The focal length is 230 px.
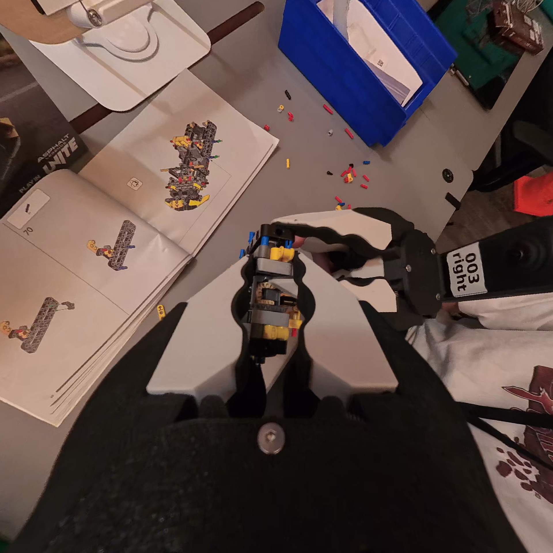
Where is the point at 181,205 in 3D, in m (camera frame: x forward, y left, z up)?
(0.359, 0.147, 0.109)

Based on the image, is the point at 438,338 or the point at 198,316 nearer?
the point at 198,316

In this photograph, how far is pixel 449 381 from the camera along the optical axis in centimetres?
36.0

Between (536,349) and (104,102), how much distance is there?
2.304 ft

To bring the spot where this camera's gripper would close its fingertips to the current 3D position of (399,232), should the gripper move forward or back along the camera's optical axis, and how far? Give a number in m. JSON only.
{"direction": "forward", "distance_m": 0.041}

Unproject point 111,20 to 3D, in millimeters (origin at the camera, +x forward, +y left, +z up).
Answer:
(236, 168, 260)

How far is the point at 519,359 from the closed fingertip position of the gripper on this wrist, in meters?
0.395

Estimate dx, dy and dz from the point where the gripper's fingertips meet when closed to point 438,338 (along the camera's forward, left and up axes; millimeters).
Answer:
(252, -283, -123)

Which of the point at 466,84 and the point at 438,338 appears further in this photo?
the point at 466,84

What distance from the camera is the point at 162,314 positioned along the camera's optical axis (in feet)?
1.104

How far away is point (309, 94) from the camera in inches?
18.13

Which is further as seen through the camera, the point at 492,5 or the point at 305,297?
the point at 492,5

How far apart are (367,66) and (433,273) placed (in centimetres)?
37.9

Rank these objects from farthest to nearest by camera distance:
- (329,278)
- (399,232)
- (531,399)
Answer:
(531,399)
(399,232)
(329,278)

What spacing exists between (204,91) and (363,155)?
32.1 cm

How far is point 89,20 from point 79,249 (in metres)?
0.241

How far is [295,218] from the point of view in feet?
0.502

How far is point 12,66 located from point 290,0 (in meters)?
0.398

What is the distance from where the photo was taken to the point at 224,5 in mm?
425

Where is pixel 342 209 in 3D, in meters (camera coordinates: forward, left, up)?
(0.454, -0.128, 0.132)

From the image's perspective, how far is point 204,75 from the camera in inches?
15.70

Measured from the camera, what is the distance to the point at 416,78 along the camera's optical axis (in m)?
0.493

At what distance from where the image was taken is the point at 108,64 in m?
0.351

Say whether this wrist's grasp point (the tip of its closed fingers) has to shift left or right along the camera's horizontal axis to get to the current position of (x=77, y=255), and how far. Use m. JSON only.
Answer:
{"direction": "left", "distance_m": 0.260}

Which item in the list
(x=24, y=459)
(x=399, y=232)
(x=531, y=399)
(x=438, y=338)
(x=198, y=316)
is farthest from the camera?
(x=438, y=338)

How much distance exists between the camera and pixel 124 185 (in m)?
0.338

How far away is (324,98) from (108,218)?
0.457m
